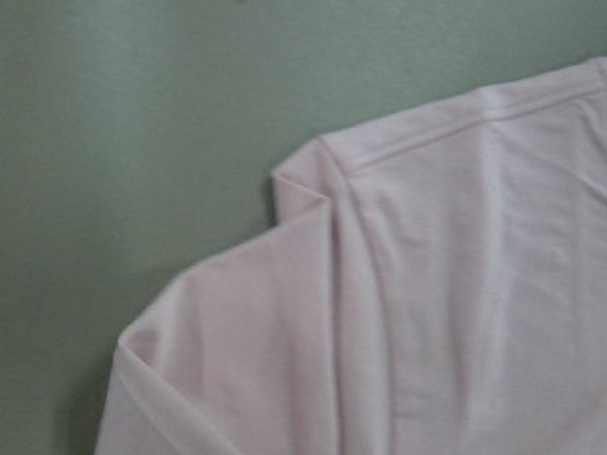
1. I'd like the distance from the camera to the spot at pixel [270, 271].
23.1 centimetres
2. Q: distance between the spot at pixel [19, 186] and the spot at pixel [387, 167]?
13.0 centimetres
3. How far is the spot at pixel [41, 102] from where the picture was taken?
22.3 centimetres
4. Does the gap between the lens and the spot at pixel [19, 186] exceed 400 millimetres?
no
